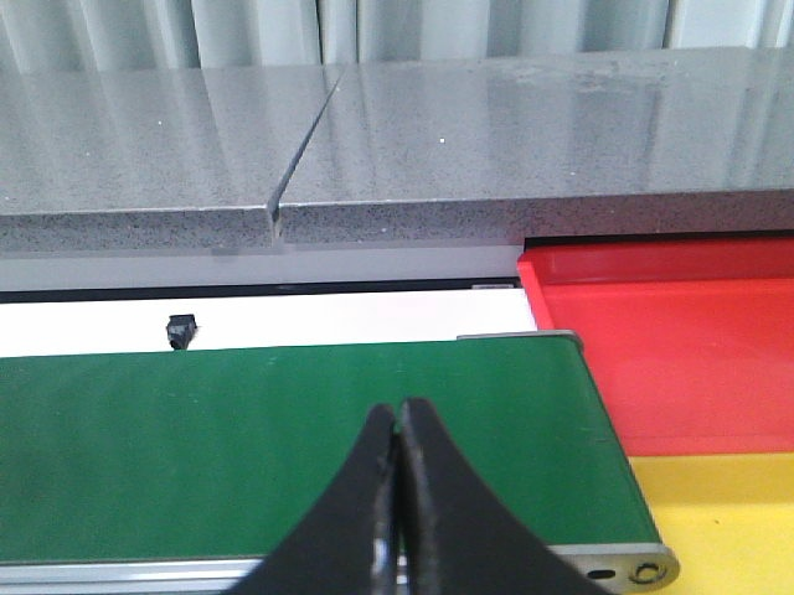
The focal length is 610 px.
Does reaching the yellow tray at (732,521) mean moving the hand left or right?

right

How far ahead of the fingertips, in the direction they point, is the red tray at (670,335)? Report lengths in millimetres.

354

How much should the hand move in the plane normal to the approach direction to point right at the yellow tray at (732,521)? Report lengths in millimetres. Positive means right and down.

[186, 176]

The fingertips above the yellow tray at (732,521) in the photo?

Yep.

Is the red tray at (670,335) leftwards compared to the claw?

Nope.

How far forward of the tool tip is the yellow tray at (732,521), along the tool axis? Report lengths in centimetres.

18.0

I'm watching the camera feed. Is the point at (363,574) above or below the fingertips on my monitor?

Below.

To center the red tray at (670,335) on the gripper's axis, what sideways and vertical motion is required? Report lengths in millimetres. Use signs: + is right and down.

[218, 143]

